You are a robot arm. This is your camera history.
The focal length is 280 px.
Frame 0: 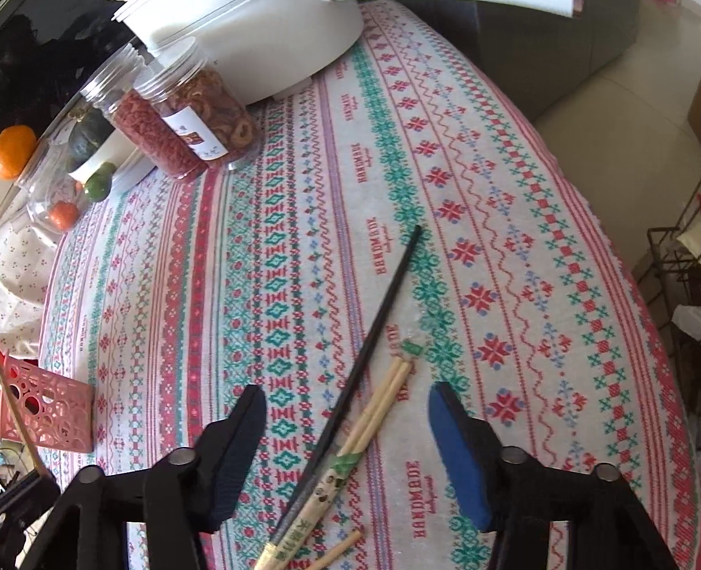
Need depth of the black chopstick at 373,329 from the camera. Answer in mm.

173 millimetres

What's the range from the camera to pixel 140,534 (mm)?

161 millimetres

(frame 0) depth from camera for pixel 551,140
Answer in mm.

514 millimetres

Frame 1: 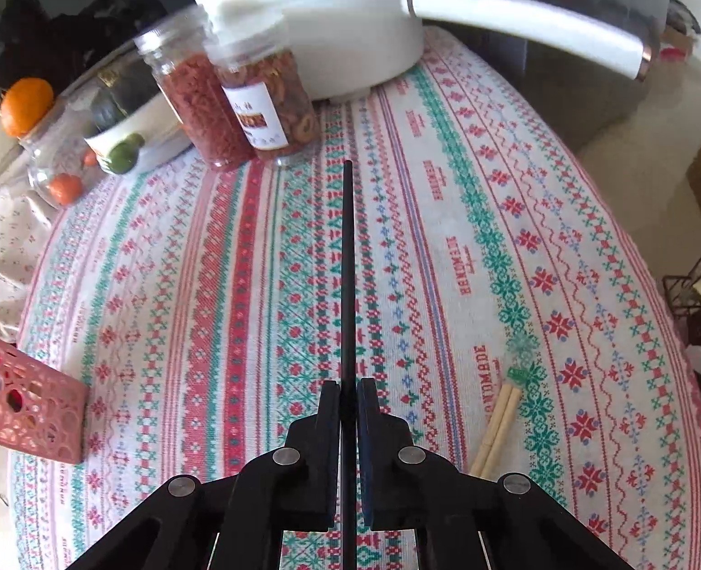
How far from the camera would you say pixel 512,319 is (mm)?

164 millimetres

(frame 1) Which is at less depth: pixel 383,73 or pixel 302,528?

Pixel 302,528

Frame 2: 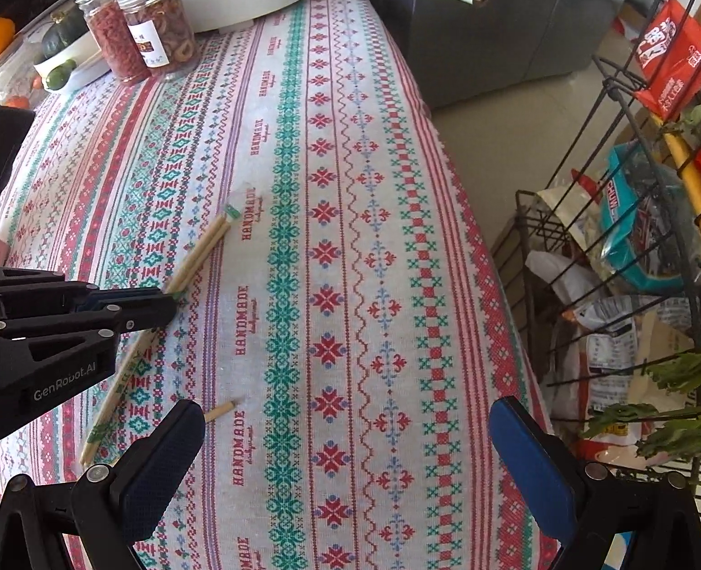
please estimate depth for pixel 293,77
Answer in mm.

256 millimetres

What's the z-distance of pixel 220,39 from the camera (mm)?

285 millimetres

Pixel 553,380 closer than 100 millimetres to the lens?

No

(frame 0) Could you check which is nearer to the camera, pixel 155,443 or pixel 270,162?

Pixel 155,443

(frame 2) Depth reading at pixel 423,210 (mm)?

203 millimetres

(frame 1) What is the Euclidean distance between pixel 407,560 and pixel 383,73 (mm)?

365 millimetres

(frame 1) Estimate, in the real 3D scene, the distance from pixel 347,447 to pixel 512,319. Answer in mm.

112 millimetres

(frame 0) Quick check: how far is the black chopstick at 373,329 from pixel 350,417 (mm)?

48 millimetres

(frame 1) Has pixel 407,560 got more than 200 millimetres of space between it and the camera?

No

